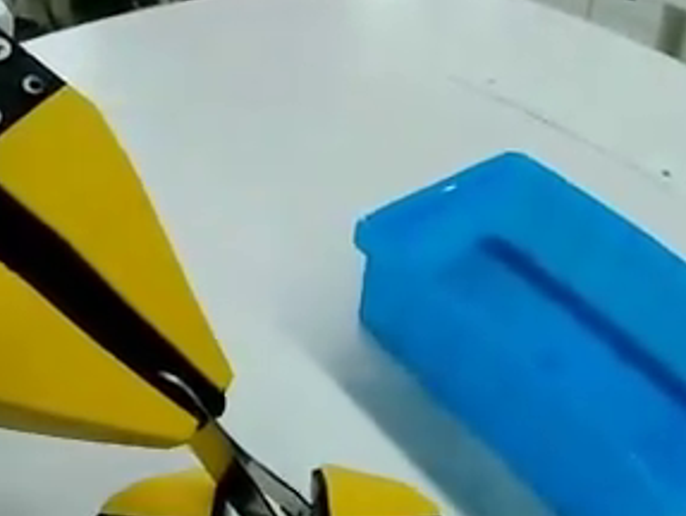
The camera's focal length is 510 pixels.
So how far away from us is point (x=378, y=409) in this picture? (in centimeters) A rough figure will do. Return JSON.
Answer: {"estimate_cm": 20}
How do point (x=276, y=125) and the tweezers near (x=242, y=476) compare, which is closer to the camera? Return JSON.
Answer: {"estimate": "tweezers near (x=242, y=476)"}
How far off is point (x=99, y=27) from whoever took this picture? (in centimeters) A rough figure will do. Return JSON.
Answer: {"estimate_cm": 56}
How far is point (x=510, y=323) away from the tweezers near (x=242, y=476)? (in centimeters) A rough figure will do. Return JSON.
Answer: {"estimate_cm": 18}
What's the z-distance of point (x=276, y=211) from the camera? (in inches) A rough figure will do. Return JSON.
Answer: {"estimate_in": 11}
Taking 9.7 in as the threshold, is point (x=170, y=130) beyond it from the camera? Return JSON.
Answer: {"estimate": true}
